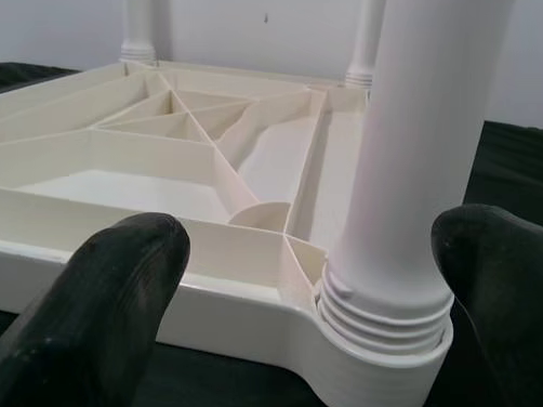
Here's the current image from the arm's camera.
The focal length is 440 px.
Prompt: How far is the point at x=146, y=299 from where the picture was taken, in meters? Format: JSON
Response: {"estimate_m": 0.076}

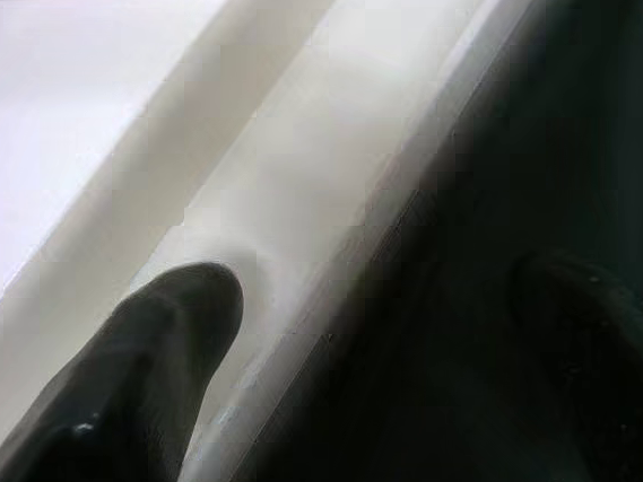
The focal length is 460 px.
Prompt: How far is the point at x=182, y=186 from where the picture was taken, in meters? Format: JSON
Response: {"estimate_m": 0.131}

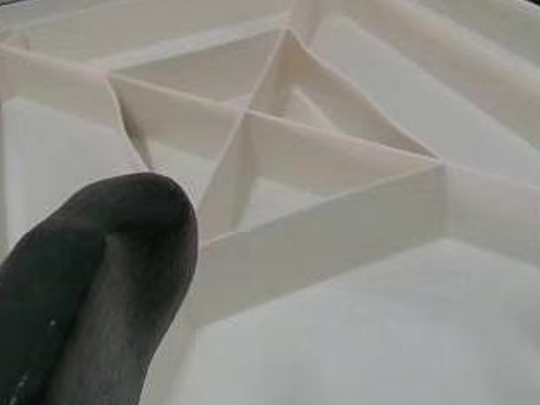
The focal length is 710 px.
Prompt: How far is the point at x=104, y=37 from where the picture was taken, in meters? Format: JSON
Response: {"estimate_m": 0.439}

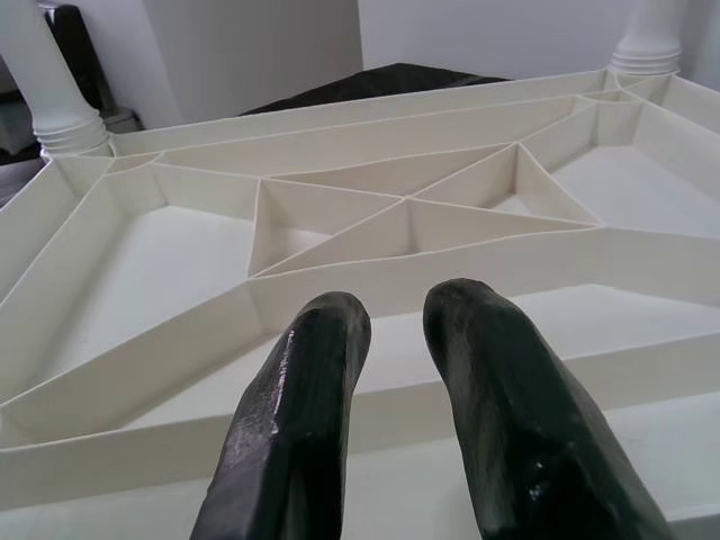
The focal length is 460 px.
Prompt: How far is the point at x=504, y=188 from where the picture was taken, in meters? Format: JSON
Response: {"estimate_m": 0.277}

